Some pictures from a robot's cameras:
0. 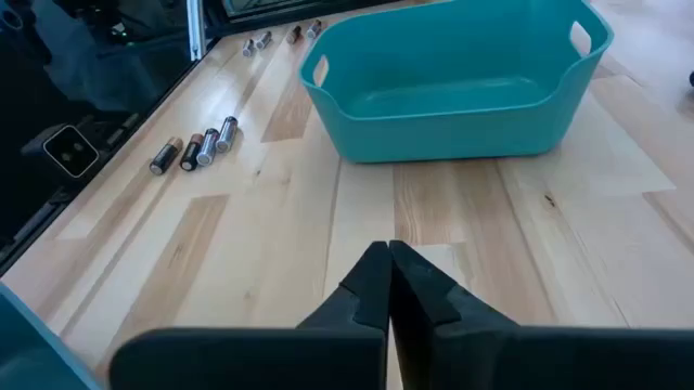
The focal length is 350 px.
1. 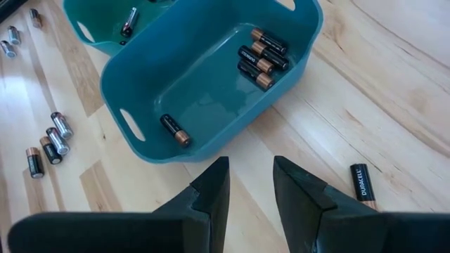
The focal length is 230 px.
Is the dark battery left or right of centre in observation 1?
Right
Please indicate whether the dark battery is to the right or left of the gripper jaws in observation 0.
Left
